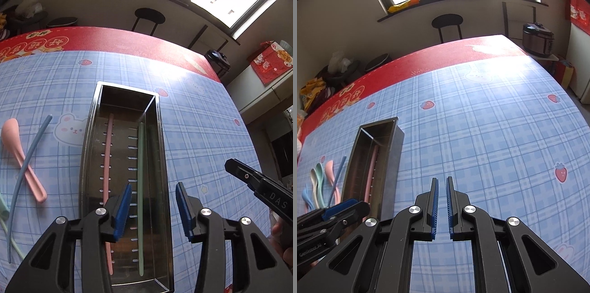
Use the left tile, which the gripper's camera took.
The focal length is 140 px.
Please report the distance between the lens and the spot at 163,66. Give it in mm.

Looks like 330mm.

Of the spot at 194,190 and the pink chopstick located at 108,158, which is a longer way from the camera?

Probably the spot at 194,190.

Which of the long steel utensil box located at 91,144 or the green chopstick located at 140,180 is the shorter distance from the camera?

That's the long steel utensil box.

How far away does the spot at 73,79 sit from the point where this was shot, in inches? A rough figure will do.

About 8in from the camera.

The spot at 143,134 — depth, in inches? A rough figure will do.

It's 9in away.

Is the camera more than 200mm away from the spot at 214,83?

yes

